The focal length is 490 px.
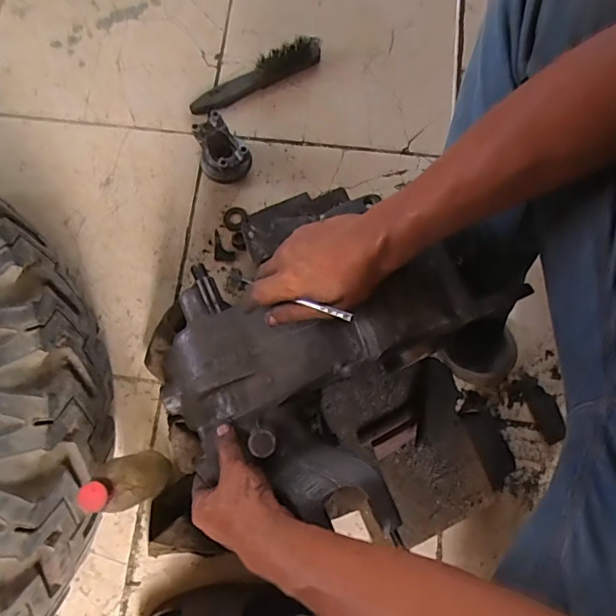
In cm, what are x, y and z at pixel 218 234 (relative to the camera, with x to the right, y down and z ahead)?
(-14.0, -11.4, 76.2)

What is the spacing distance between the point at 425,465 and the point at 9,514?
0.461m

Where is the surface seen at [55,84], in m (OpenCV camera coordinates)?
(-0.427, -0.379, 0.827)

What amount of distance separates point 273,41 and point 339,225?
1.852 ft

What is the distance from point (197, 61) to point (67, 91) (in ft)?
0.733

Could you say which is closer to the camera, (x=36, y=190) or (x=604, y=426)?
(x=604, y=426)

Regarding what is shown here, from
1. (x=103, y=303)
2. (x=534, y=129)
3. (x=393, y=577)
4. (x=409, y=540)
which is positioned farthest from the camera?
(x=103, y=303)

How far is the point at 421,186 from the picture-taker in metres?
0.405

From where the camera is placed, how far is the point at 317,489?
43.8 cm

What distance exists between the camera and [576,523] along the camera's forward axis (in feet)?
1.152

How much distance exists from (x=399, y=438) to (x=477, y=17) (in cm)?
93.4

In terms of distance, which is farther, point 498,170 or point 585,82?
point 498,170

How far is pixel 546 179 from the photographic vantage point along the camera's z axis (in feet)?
1.223

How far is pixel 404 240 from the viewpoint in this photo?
414 millimetres

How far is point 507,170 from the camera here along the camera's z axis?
36.8 centimetres

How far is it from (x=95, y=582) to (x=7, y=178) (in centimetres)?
63.4

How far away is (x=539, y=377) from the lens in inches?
27.42

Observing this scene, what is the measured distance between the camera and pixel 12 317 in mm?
519

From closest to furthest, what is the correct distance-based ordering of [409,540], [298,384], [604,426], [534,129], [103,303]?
[534,129]
[604,426]
[298,384]
[409,540]
[103,303]

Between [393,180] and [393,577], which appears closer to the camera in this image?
[393,577]

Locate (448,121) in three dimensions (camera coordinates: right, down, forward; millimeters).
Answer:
(252, -335, 876)

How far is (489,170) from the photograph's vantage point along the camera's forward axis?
37.0cm

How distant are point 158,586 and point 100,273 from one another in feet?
1.483
